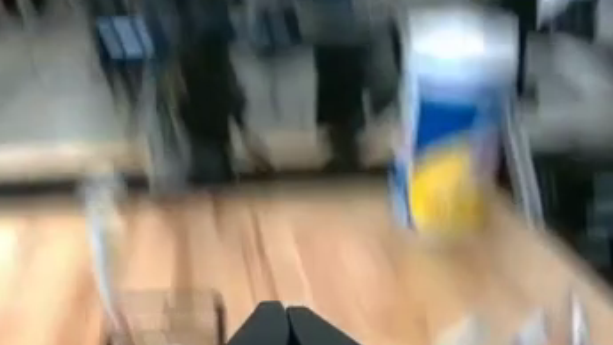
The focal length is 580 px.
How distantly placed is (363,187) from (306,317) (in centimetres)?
61.0

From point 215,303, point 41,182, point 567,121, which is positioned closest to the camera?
point 215,303

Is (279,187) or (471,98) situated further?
(279,187)

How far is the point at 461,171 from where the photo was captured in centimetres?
58.5

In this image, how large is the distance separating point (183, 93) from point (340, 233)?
0.818 ft

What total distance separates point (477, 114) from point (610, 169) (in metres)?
0.306

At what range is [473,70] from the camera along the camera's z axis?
21.54 inches

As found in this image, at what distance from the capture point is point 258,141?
74.4 centimetres

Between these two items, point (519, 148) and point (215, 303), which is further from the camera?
point (519, 148)

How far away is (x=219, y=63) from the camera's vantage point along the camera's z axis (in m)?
0.671

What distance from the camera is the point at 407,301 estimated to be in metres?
0.514

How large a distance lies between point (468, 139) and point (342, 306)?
204 millimetres

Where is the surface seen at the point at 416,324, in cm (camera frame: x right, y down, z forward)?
(9.1, 12.8, 48.7)

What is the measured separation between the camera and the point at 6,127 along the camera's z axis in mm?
2656

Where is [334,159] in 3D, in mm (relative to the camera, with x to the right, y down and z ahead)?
(32, -15, 725)

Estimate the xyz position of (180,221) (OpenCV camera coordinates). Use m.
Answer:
(-0.138, 0.053, 0.612)

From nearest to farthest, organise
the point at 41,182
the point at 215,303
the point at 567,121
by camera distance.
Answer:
the point at 215,303 → the point at 41,182 → the point at 567,121

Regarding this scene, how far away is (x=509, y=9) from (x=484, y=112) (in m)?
0.136

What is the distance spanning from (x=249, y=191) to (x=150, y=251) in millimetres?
161

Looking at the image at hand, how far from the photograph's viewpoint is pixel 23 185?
657 millimetres

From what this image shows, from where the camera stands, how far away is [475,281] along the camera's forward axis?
1.786ft

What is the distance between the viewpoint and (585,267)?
22.27 inches

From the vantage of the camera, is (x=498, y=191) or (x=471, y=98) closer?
(x=471, y=98)
